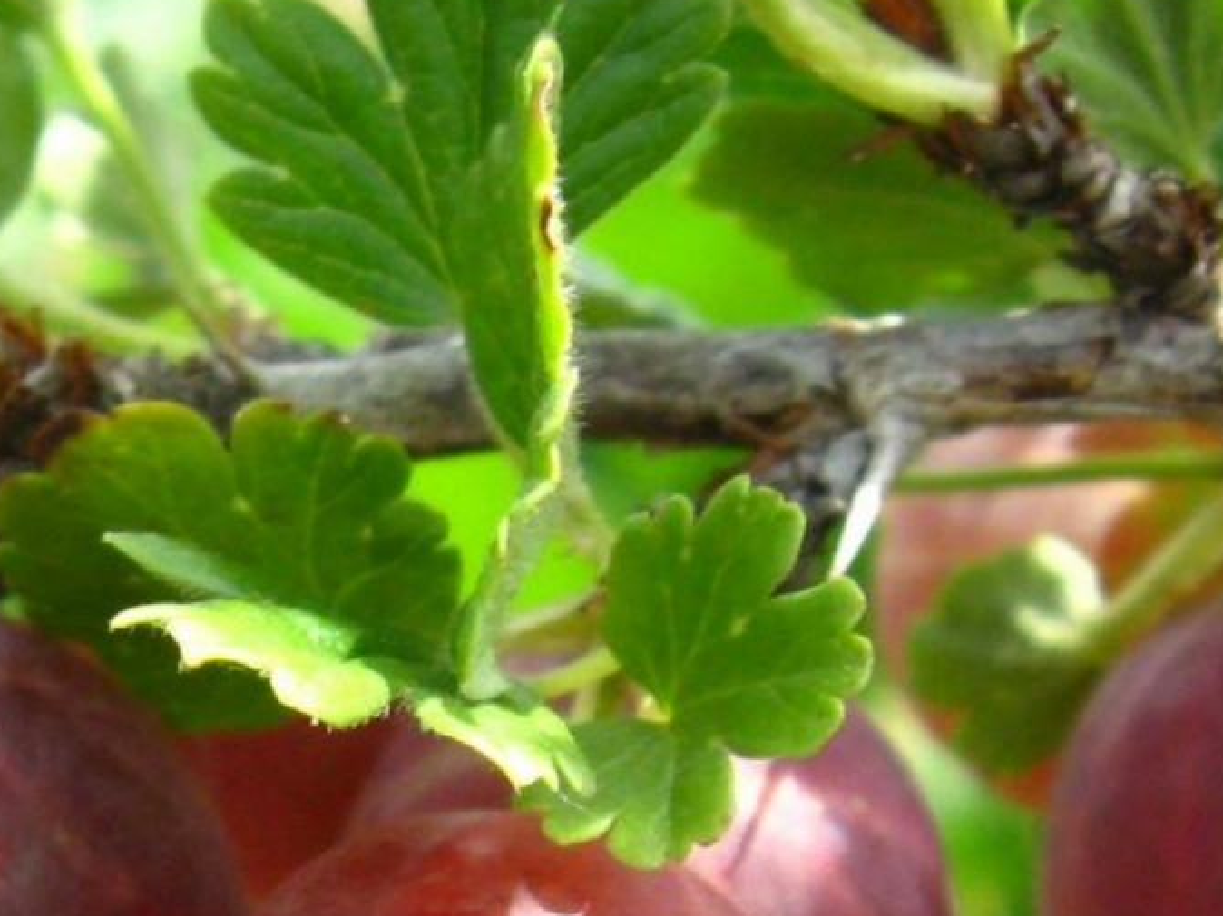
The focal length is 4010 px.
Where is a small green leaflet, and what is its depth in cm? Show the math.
Position in the image: (516, 347)
Edges: (505, 688), (545, 35)
Span in pixels = √((545 − 505)² + (688 − 35)²) = 654 px
Real span ≈ 1.9 cm
Depth = focal length × real span / span in pixels = 4010 × 1.9 / 654 = 11.6 cm
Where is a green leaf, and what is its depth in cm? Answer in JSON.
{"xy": [449, 80], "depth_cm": 12.7}
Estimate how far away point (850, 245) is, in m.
0.150
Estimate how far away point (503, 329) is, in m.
0.118
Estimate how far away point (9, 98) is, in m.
0.152
